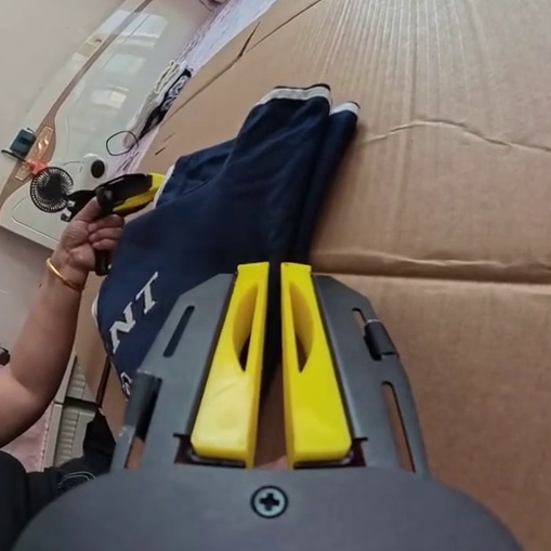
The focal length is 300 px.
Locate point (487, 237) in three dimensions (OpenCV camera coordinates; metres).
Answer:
(0.092, -0.016, 0.113)

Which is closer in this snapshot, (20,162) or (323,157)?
(323,157)

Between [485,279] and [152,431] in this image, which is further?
[485,279]

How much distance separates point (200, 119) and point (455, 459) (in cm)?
58.3

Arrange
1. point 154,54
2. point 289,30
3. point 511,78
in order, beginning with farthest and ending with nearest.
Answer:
point 154,54 → point 289,30 → point 511,78

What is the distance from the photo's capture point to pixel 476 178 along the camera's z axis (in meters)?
0.123

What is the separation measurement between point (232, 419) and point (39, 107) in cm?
170.3

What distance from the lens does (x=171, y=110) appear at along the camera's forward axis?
801 millimetres

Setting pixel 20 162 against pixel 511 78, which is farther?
pixel 20 162

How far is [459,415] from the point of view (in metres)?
0.099

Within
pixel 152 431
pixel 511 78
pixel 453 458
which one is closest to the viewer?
pixel 152 431

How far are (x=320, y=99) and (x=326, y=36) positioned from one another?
0.203 m

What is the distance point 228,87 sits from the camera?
1.536 ft

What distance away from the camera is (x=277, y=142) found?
0.185 m

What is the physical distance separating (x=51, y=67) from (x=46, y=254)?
3.200 feet

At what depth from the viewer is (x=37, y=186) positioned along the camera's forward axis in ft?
2.854

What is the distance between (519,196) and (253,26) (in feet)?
2.387

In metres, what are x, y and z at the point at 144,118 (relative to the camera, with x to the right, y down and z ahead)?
(-0.497, -0.596, 0.996)

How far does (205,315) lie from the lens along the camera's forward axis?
9.0cm

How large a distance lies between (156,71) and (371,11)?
159.5 centimetres

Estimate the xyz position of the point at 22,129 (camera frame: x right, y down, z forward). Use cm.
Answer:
(-115.1, -65.9, 98.3)

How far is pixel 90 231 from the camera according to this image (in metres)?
0.356

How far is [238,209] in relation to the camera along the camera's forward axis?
0.647 feet
